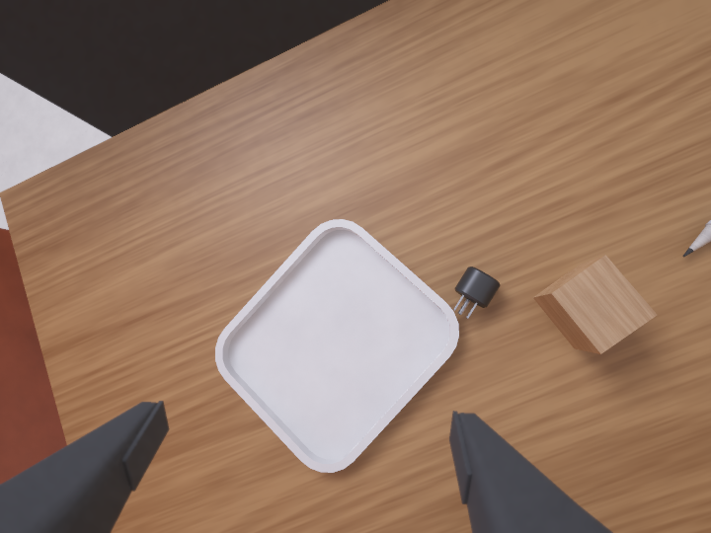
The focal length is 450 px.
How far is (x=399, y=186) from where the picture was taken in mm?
430

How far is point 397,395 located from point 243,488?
17.0 centimetres

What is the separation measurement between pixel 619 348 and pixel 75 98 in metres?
0.798

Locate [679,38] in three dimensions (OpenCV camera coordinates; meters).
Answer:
(0.290, -0.205, 0.404)

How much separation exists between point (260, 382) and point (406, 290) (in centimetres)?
16.3

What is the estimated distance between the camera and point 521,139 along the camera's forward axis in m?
0.416

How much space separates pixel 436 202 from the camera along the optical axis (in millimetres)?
422

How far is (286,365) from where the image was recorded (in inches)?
16.71

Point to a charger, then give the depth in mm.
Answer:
(476, 289), 379 mm

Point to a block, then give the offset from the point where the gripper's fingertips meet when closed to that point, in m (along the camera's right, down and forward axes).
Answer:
(594, 306), offset (0.186, -0.004, 0.233)

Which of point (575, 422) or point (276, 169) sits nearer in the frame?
point (575, 422)

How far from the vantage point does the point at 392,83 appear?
0.443 m

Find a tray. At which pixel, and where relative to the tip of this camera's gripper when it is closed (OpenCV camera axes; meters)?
[336,344], offset (-0.007, 0.040, 0.321)

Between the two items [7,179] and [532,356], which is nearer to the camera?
[532,356]

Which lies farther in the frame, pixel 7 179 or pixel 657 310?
pixel 7 179

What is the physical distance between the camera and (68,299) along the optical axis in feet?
1.554

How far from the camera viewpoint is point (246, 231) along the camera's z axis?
0.450 meters

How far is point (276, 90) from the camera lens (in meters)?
0.463

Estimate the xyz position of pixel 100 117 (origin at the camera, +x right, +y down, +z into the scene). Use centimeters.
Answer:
(-42.9, -25.0, 75.7)

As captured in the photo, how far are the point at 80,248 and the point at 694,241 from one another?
583 mm
